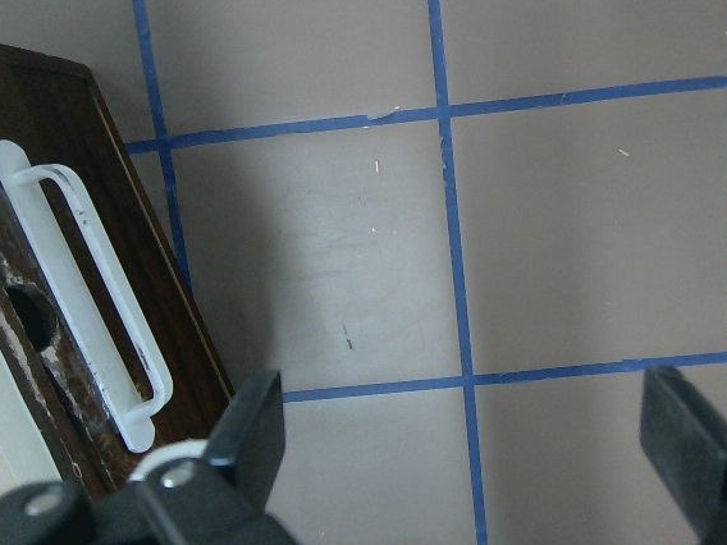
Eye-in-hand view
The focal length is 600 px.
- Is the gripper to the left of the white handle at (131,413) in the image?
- No
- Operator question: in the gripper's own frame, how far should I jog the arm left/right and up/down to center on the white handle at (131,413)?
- Left 19.3 cm, down 11.2 cm
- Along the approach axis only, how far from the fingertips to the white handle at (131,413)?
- About 18.6 cm
